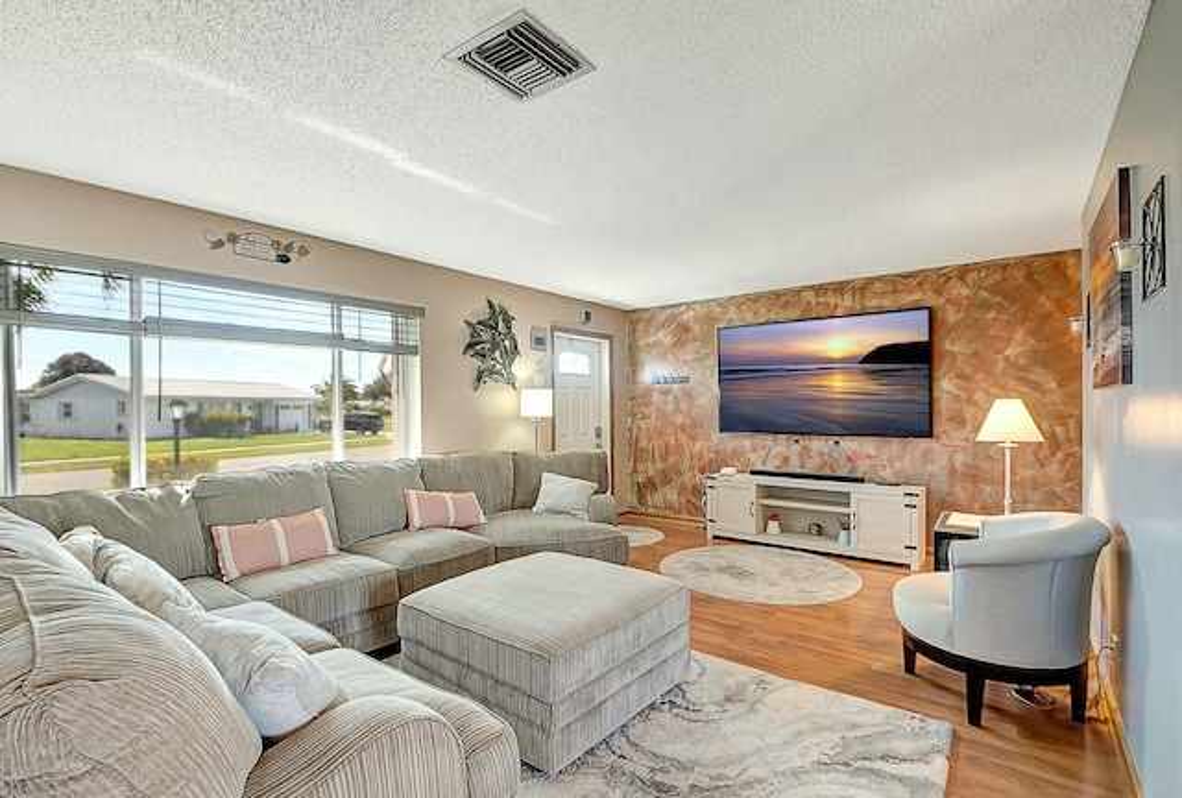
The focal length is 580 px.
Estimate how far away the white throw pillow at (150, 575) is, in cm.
157.2
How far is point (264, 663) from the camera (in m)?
1.225
